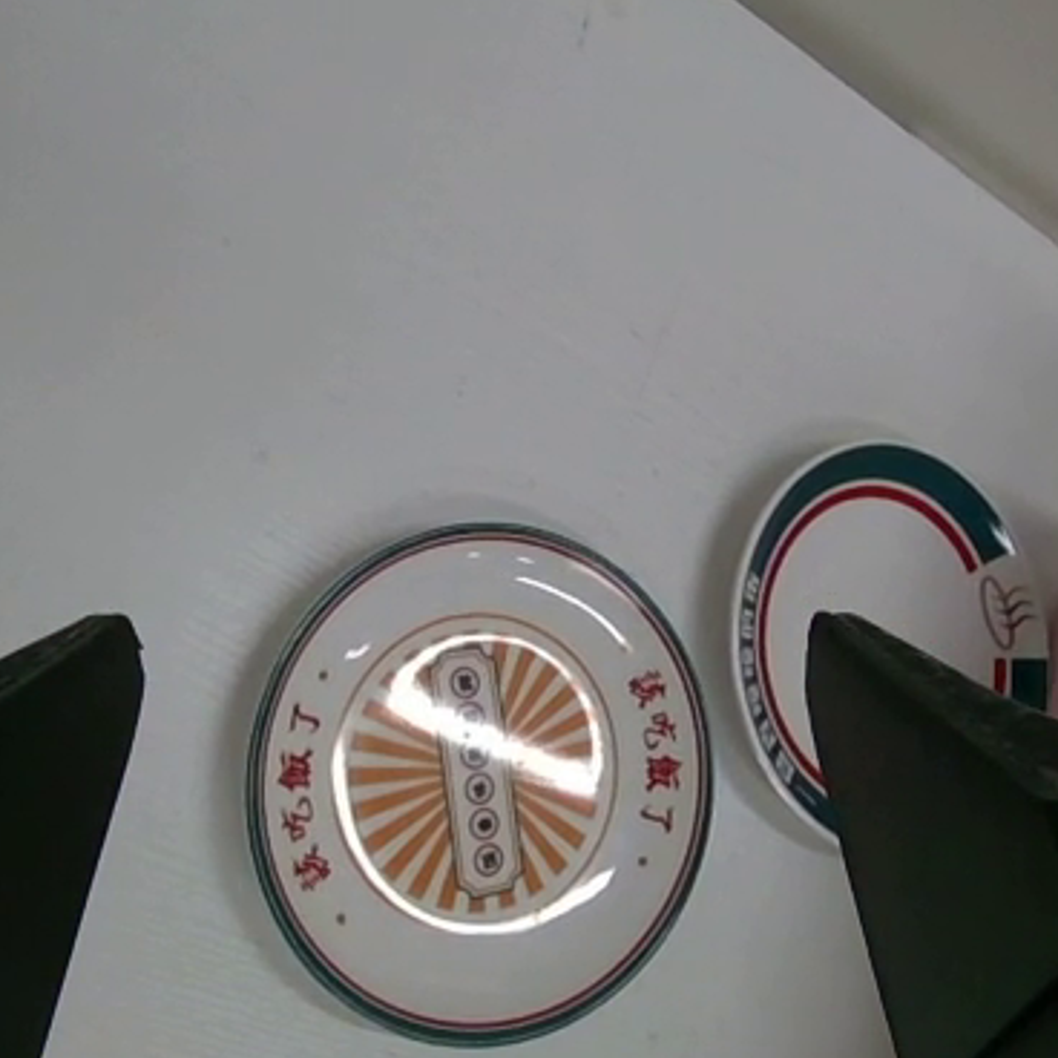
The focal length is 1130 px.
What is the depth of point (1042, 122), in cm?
53.2
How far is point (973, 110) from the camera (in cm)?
53.8
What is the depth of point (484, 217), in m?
0.441
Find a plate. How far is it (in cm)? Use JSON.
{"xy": [478, 789], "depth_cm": 40.4}
